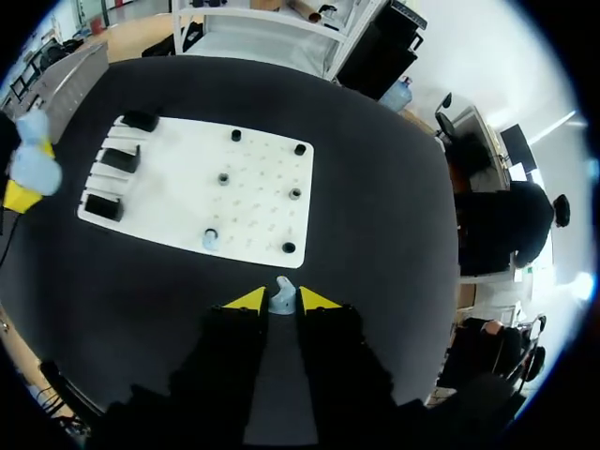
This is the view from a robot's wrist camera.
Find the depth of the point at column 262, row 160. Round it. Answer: 23 cm
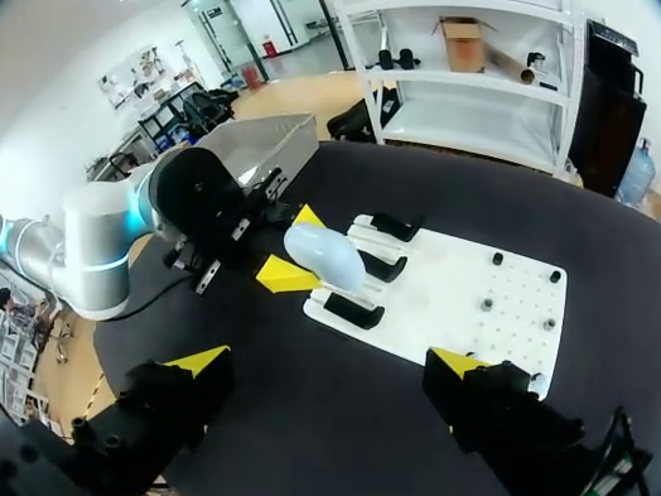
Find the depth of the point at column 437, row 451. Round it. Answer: 18 cm
